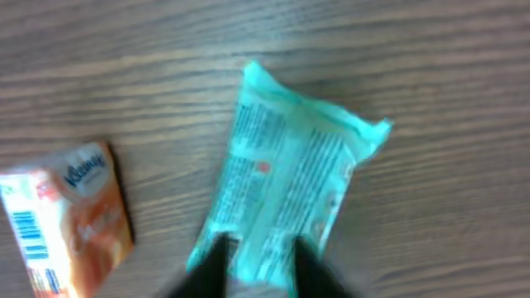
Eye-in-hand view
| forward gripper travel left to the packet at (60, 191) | 1 inch |
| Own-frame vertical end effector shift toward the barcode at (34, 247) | down |
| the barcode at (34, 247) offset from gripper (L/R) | 4 inches left |
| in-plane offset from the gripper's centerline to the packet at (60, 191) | 4 inches left, then 0 inches up |
